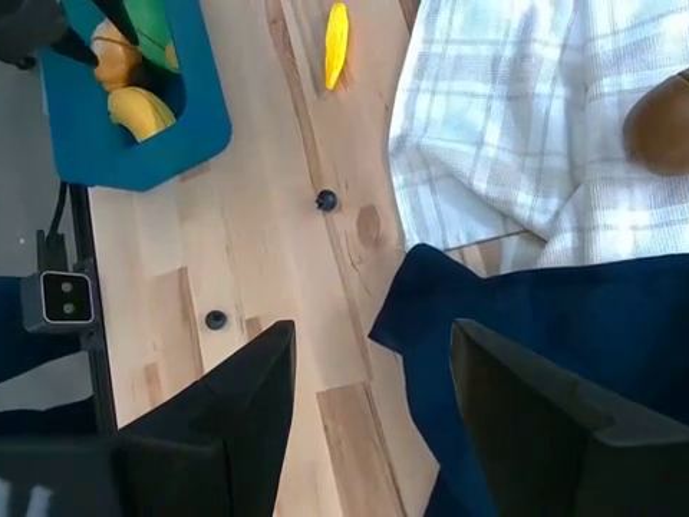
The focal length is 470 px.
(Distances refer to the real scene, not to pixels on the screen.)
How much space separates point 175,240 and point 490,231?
248 millimetres

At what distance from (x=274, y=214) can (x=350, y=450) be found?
0.580ft

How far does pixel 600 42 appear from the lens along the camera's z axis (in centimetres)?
27.5

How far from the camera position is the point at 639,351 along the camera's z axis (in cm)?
23.3

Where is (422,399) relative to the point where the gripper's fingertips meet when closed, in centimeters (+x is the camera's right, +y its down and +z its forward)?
(3.4, 5.8, 14.4)

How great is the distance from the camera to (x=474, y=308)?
25.3cm

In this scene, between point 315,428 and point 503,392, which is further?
point 315,428

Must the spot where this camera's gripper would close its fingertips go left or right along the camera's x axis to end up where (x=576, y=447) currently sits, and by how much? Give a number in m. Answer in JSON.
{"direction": "right", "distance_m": 0.022}

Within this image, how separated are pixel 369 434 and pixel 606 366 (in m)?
0.149

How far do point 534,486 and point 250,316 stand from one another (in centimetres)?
29.6

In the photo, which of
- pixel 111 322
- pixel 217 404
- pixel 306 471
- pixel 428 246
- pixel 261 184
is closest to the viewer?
pixel 217 404

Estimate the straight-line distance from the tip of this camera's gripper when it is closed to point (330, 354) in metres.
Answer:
0.220

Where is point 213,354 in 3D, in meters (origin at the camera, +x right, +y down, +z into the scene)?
(-0.102, 0.074, 0.356)

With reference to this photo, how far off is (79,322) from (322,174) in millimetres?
232

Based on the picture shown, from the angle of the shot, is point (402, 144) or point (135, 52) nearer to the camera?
point (402, 144)

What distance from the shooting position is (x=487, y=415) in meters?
0.086

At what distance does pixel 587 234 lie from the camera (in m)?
0.249

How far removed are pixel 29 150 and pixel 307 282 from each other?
6.099 feet

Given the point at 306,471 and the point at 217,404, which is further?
the point at 306,471

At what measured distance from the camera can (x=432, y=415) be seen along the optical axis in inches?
9.91

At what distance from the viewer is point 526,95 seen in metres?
0.294

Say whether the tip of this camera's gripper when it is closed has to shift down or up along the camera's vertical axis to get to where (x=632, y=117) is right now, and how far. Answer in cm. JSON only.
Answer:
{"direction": "up", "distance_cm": 9.3}

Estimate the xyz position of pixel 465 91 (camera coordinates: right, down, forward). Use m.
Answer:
(0.081, -0.112, 0.313)

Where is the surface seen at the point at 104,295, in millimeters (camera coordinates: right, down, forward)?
(-212, 32, 402)

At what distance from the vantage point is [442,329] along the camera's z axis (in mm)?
255

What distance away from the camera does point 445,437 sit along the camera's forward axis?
24.9cm

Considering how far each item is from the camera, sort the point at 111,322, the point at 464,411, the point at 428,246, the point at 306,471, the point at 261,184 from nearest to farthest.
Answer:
the point at 464,411
the point at 428,246
the point at 306,471
the point at 261,184
the point at 111,322
